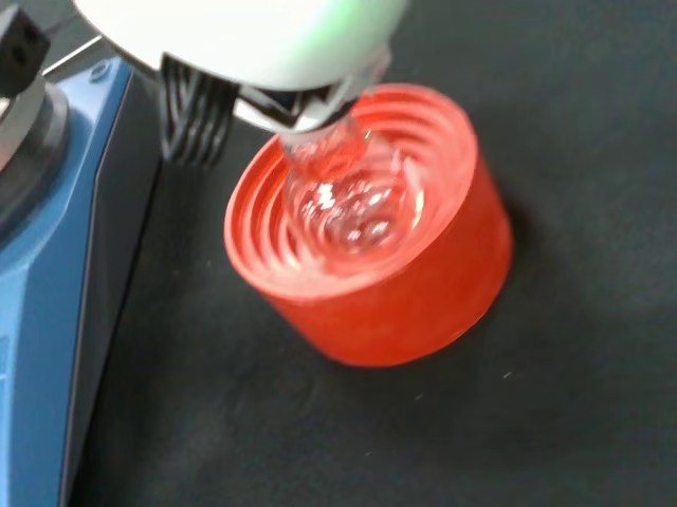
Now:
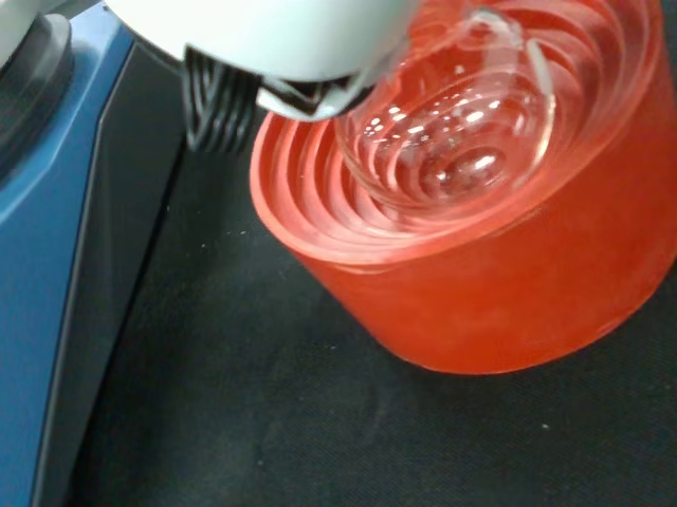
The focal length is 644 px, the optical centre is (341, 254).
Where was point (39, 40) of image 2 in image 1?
[46, 113]
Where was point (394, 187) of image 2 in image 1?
[324, 244]
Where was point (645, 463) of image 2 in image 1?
[472, 415]
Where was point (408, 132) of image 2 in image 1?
[333, 209]
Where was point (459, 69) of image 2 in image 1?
[365, 172]
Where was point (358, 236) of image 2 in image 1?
[299, 278]
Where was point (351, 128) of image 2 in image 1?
[296, 206]
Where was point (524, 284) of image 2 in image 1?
[402, 310]
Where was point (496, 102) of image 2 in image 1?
[388, 193]
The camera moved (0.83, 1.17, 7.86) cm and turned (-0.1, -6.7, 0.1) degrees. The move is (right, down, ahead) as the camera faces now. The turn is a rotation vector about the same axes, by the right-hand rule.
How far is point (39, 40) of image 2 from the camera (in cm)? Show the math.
Same point in image 1: (46, 113)
Lens distortion: small
With the camera's turn undone = (46, 113) rotated by (0.1, 6.7, -0.1) degrees = (133, 119)
Shift in x = 133 − 39 = 94 px
Pixels from centre = 133 − 341 = -208 px
Depth = (focal length × move right − pixels from centre × move ahead) / shift = (644 × 0.83 − (-208) × 7.86) / 94 = (534.52 − (-1634.88)) / 94 = 2169.4 / 94 = 23.1 cm
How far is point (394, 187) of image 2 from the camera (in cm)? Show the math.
Same point in image 1: (324, 244)
Lens distortion: small
With the camera's turn undone = (324, 244) rotated by (0.1, 6.7, -0.1) degrees = (399, 243)
Shift in y = 243 − 187 = 56 px
Pixels from centre = 243 − 254 = -11 px
Depth = (focal length × move down − pixels from centre × move ahead) / shift = (644 × 1.17 − (-11) × 7.86) / 56 = (753.48 − (-86.46)) / 56 = 839.94 / 56 = 15.0 cm
